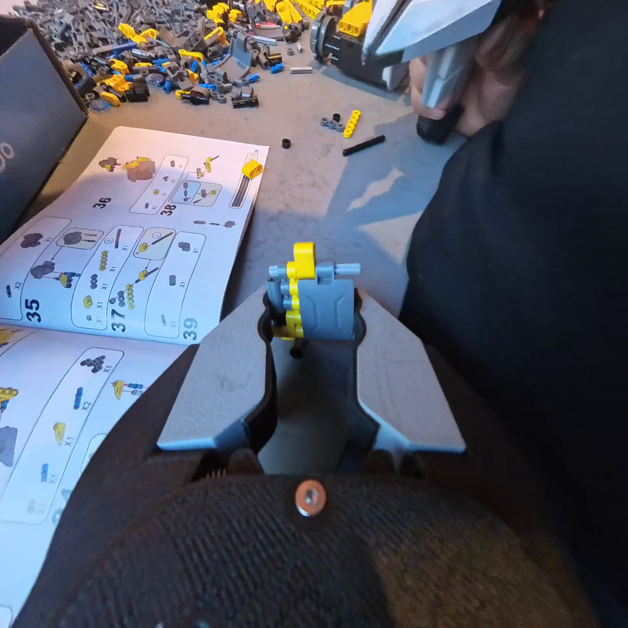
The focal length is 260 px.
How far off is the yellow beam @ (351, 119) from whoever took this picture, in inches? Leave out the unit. 9.7
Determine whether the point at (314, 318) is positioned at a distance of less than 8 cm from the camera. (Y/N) N
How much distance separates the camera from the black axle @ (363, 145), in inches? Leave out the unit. 9.2
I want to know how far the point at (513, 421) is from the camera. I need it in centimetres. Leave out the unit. 12.3
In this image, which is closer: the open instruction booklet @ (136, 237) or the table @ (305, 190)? open instruction booklet
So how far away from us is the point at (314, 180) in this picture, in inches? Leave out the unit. 8.4
